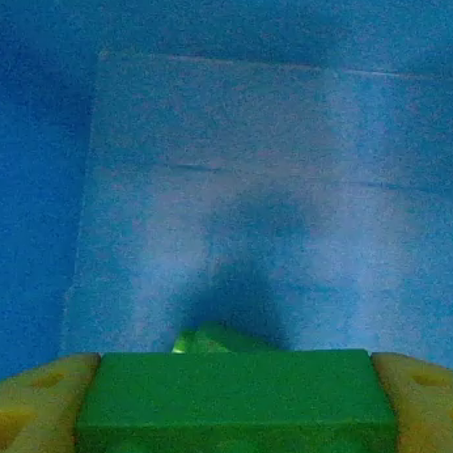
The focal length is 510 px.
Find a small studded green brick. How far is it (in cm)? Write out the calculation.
Pixel: (233, 394)
Edges: (77, 421), (396, 421)
Size in the image = 396 − 77 = 319 px
True size ≈ 4.5 cm
Depth = focal length × true size ÷ size in the image = 510 × 4.5 ÷ 319 = 7.2 cm
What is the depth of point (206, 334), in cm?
14.3
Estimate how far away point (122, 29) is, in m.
0.14
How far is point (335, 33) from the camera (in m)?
0.13
